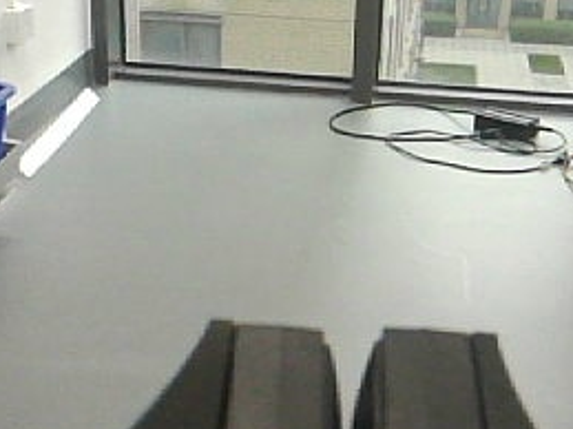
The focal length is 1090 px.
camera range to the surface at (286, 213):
246cm.
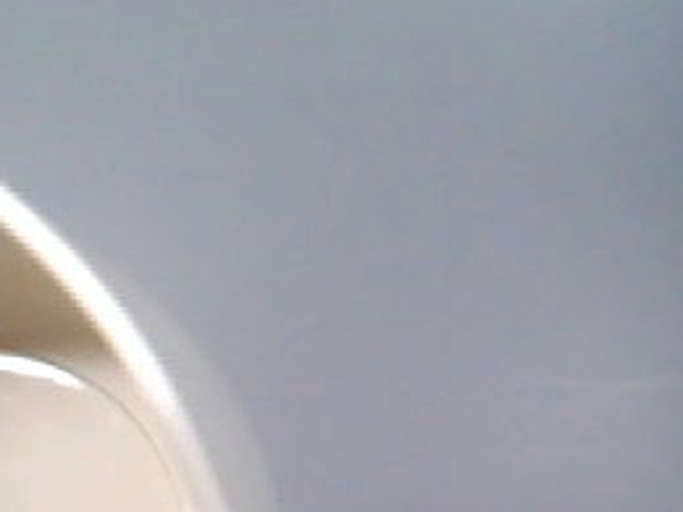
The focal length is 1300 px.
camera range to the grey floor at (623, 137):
144cm.
